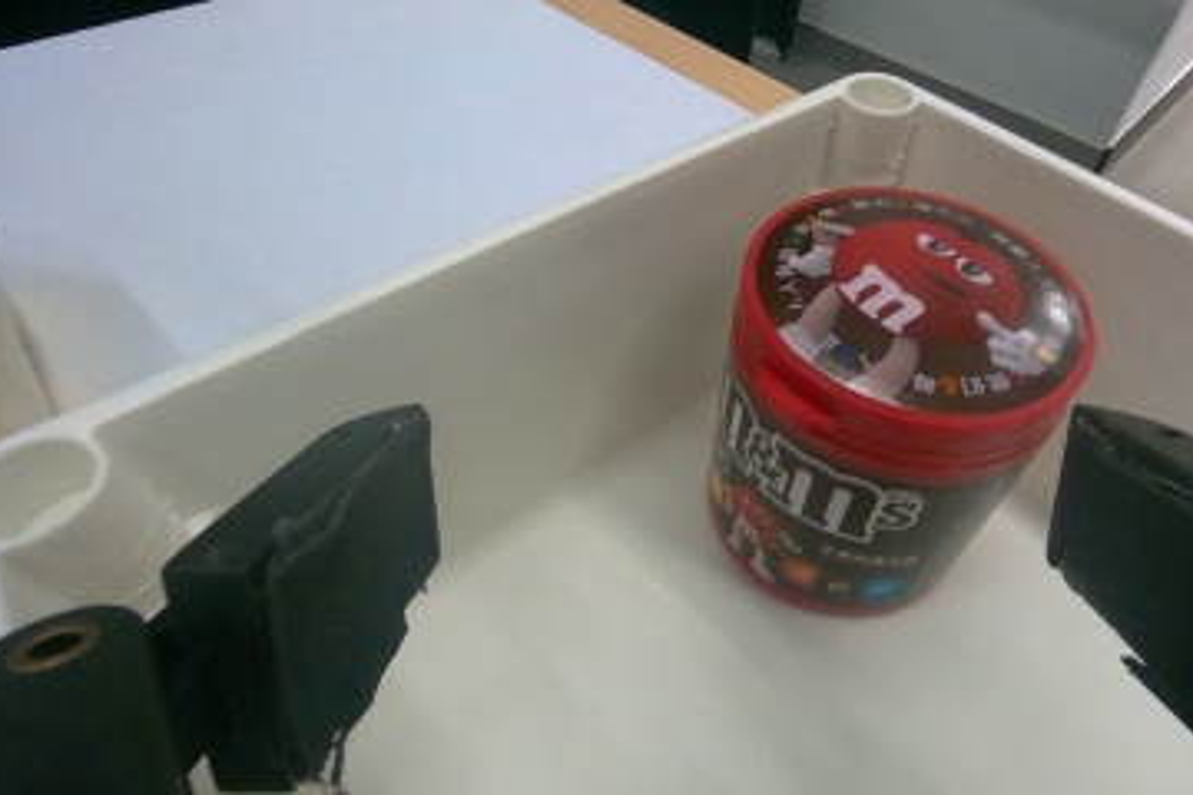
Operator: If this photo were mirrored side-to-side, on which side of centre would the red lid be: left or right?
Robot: left
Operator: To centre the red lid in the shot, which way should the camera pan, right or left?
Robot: right
